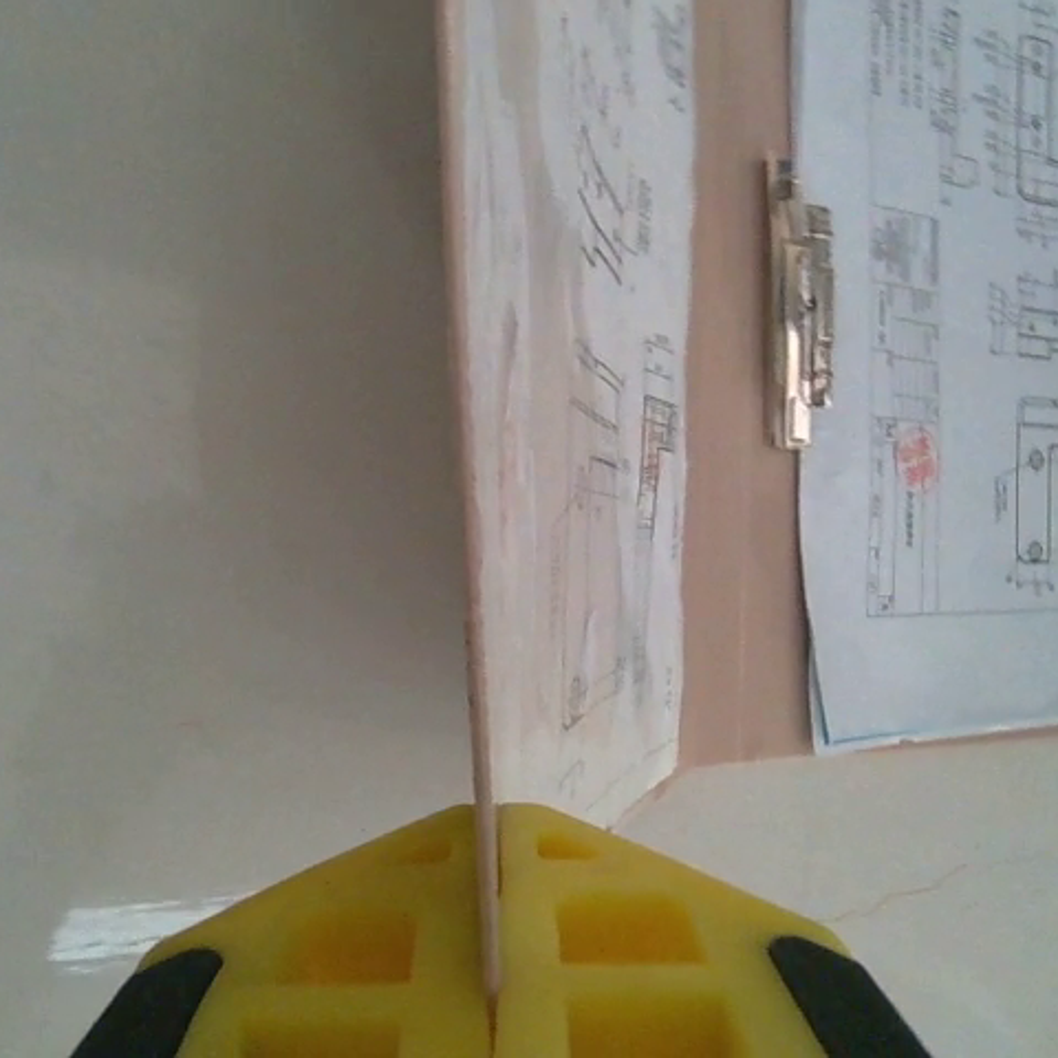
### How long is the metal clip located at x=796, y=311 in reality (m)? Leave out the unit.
0.091

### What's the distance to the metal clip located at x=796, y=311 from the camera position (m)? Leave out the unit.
0.289

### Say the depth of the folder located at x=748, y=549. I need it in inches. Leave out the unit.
11.2

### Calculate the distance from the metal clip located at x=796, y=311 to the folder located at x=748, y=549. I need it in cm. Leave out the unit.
8.2

